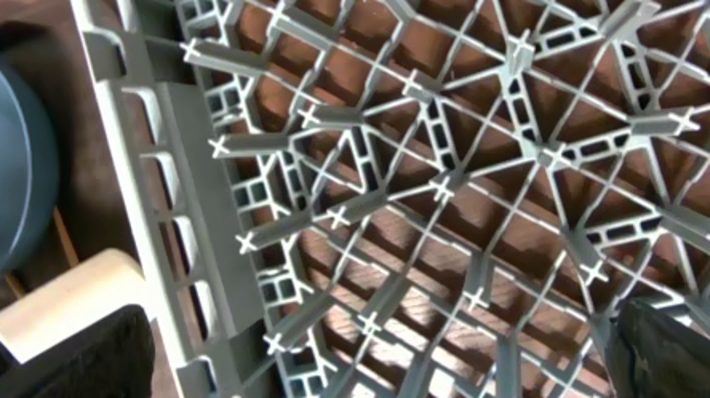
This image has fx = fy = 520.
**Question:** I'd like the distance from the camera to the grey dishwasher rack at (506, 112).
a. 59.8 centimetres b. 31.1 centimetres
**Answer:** b.

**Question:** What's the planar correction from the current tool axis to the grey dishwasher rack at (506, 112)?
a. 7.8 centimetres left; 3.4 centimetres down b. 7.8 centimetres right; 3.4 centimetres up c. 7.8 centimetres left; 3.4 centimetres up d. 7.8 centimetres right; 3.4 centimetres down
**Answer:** d.

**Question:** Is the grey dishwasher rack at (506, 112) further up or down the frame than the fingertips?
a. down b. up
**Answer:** b.

